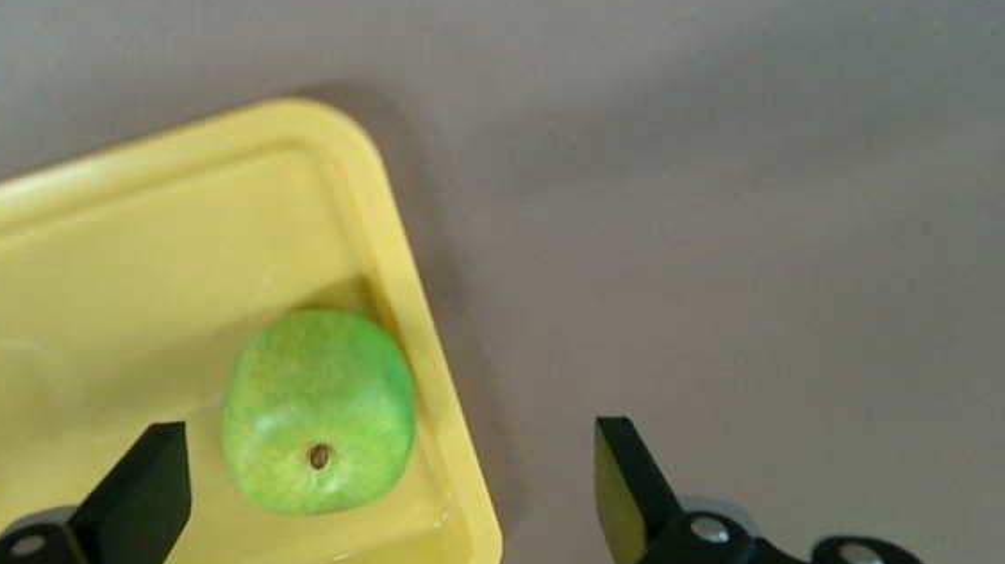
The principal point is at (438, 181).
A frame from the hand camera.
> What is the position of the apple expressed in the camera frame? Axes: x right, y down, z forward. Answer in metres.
(-0.043, 0.086, 0.254)
